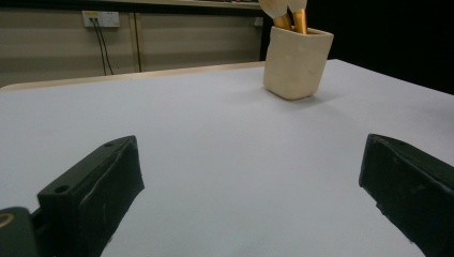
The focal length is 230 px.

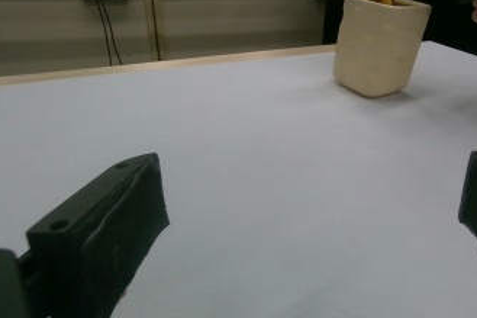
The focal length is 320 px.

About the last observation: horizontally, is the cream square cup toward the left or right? right
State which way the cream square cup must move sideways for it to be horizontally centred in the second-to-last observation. left
